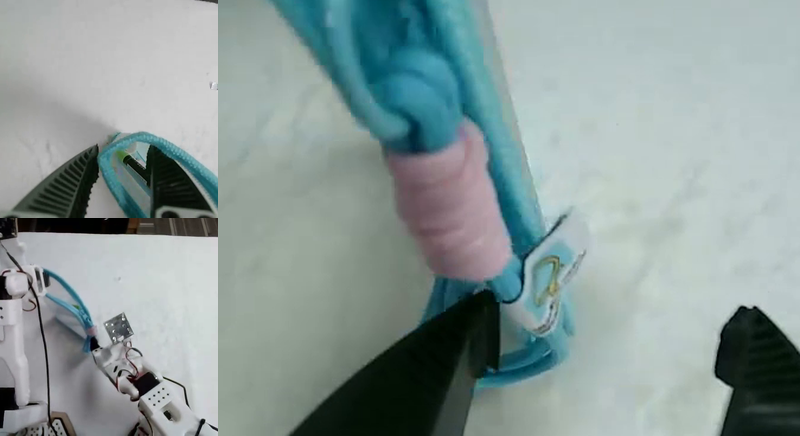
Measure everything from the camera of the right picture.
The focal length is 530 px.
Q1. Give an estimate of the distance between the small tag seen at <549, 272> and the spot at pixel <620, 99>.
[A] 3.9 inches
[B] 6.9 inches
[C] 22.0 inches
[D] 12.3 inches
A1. [B]

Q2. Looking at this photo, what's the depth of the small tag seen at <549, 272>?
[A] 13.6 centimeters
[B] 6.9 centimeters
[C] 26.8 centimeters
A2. [A]

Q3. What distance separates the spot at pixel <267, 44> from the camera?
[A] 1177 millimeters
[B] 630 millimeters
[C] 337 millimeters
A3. [C]

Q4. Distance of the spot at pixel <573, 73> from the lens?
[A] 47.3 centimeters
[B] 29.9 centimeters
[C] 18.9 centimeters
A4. [B]

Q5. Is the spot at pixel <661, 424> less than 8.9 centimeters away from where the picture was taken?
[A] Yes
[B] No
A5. [B]

